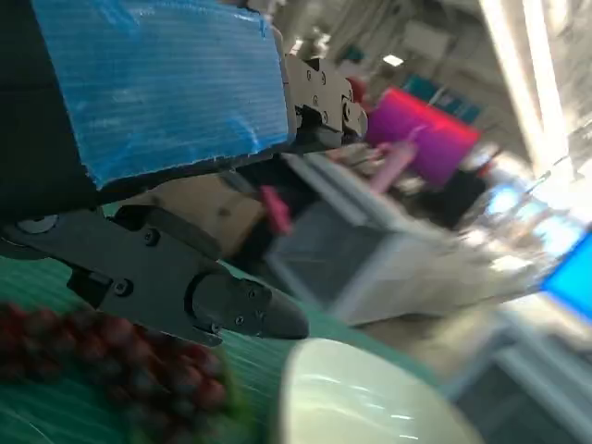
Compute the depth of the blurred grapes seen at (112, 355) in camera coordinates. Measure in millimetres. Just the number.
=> 231
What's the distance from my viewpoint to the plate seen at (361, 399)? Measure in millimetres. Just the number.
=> 374
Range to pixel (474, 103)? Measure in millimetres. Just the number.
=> 4473
